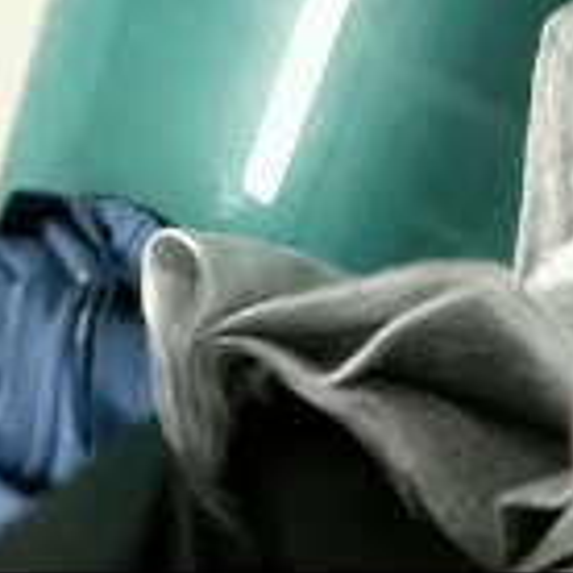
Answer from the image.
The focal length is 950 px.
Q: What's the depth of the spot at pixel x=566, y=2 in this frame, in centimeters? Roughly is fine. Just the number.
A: 30
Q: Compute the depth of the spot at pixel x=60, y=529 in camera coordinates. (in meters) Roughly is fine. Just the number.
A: 0.11
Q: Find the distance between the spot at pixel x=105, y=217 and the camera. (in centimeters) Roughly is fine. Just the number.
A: 47
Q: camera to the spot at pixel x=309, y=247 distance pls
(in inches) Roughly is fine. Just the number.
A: 15
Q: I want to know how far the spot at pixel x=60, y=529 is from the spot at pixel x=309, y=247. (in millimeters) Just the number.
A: 266
